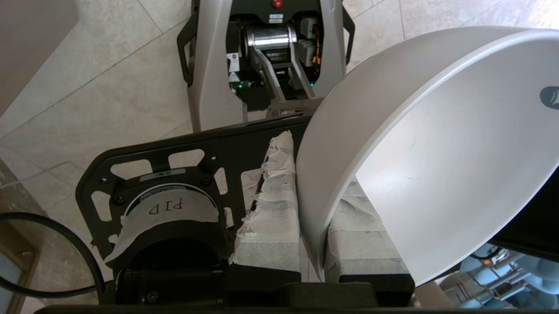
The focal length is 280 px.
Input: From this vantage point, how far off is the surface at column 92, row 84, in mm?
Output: 1000mm
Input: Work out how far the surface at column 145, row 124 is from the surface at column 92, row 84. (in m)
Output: 0.227m
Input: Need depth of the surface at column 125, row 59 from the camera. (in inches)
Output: 38.9in
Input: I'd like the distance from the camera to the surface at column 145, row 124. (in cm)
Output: 114.8cm
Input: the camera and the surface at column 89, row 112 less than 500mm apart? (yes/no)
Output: No
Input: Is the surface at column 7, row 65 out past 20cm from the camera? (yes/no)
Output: Yes
